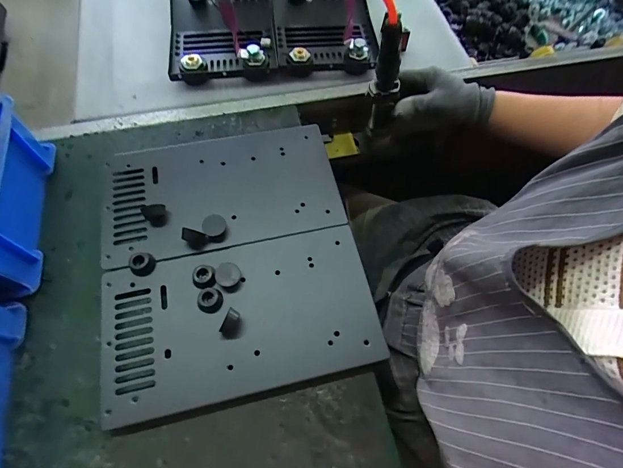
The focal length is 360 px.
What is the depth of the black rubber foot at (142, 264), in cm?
36.8
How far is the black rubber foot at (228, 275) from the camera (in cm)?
36.5
